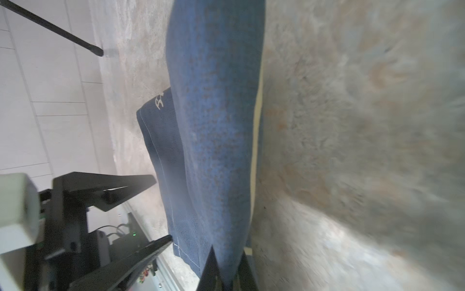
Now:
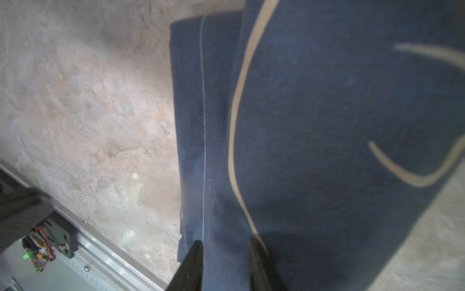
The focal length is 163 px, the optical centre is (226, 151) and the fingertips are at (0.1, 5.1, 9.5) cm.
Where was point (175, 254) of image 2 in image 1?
[192, 275]
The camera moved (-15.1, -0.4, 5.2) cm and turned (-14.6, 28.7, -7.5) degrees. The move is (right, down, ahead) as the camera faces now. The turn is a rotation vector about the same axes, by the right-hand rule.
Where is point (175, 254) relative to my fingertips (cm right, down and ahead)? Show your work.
Same point in image 1: (192, 275)
Lens distortion: small
Without the rotation = (192, 275) rotated by (14.6, -28.7, 7.5) degrees = (85, 231)
Parallax in x = 85 - 175 = -90 px
Pixels from centre = 85 - 226 = -141 px
Depth = (focal length * move right - pixels from centre * move ahead) / parallax = (163 * (-15.1) - (-141) * 5.2) / (-90) = (-2461.3 - (-733.2)) / (-90) = -1728.1 / (-90) = 19.2 cm
Right of the camera: about -6.0 cm
Down from the camera: about 11.2 cm
Offset = (right, down, depth) - fingertips = (-6.0, 11.2, 19.2) - (0.1, 5.1, 9.5) = (-6.1, 6.1, 9.7) cm
Between the fingers? no
